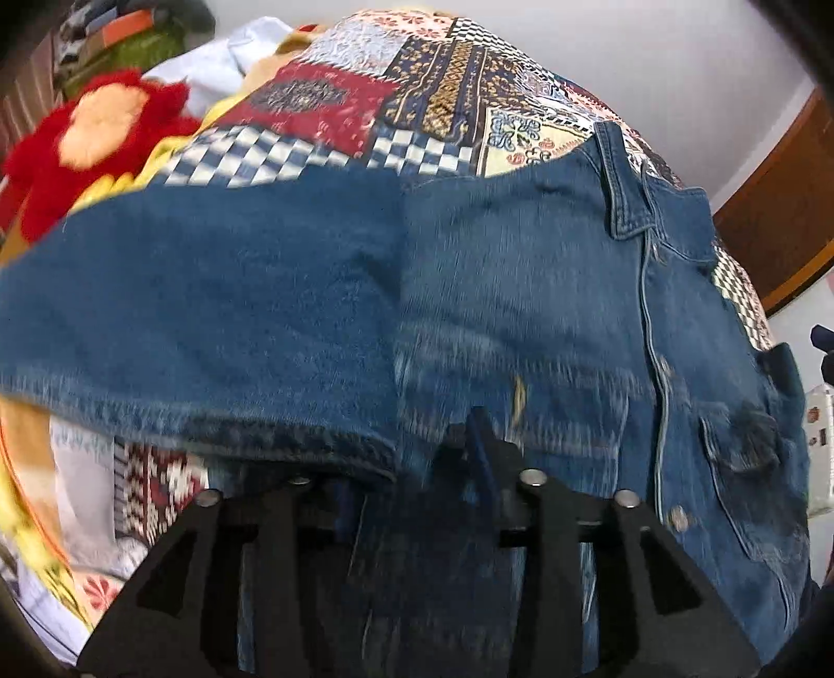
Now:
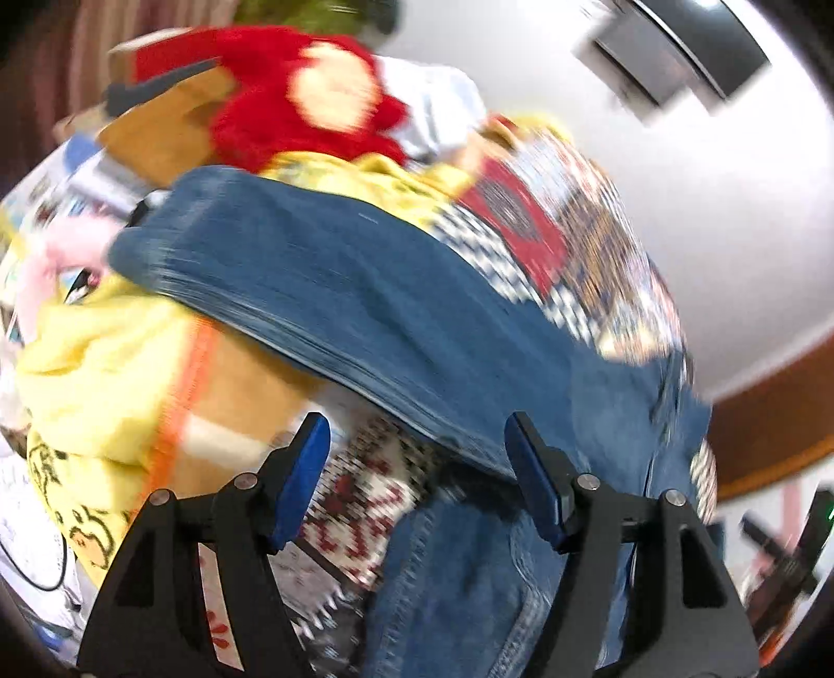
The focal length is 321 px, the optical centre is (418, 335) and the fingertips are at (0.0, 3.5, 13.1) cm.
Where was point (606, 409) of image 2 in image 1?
[504, 249]
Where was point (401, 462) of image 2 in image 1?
[187, 449]
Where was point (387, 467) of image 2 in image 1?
[183, 459]
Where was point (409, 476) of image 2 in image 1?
[204, 462]
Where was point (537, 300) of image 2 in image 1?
[337, 160]
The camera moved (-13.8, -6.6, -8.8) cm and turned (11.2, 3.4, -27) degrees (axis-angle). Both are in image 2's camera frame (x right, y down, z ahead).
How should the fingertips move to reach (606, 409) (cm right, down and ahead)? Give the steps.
In image 1: (504, 249)
Lens distortion: too large to triangulate
Depth by eye: about 27.0 cm
Right of the camera: about 18.5 cm
Down from the camera: about 7.3 cm
From the fingertips = (right, down, depth) - fingertips = (18.5, 7.3, 27.0) - (0.0, 3.5, 13.1) = (18.5, 3.8, 13.9) cm
Would the fingertips close on that exact spot? no
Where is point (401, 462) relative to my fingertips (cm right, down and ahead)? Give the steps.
In image 1: (187, 449)
Lens distortion: too large to triangulate
Depth by eye: about 19.6 cm
Right of the camera: about -1.1 cm
Down from the camera: about 8.3 cm
From the fingertips = (right, down, depth) - fingertips = (-1.1, 8.3, 19.6) - (0.0, 3.5, 13.1) = (-1.1, 4.8, 6.5) cm
Would the fingertips close on that exact spot? no
